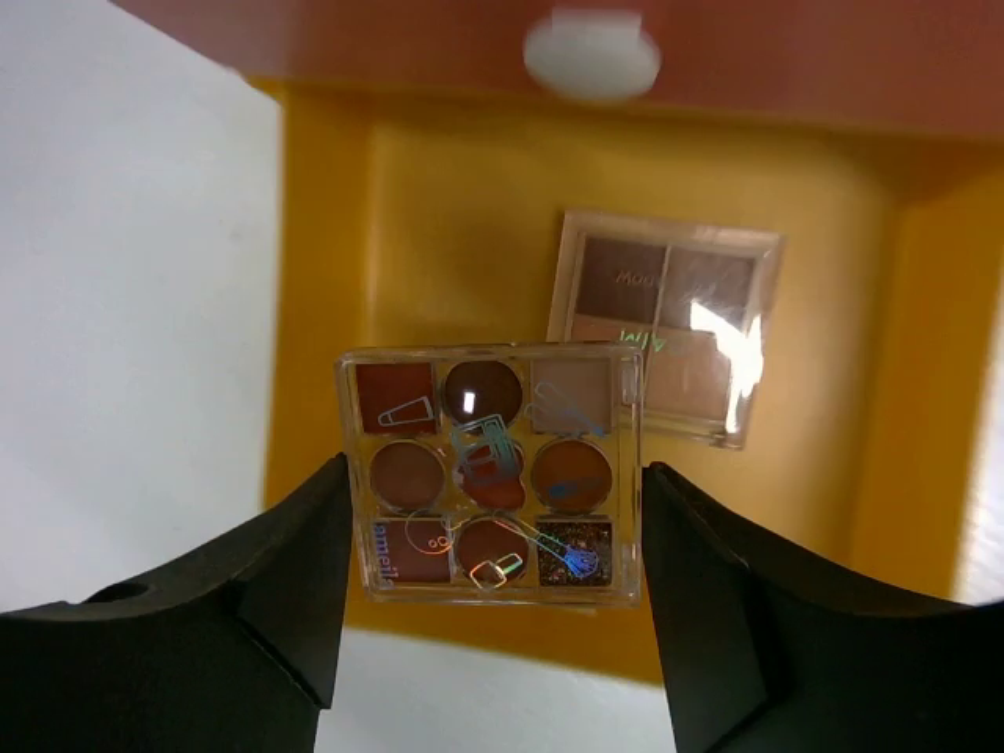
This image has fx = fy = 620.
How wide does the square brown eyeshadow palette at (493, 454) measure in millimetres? 62
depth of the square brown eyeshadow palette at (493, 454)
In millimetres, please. 131
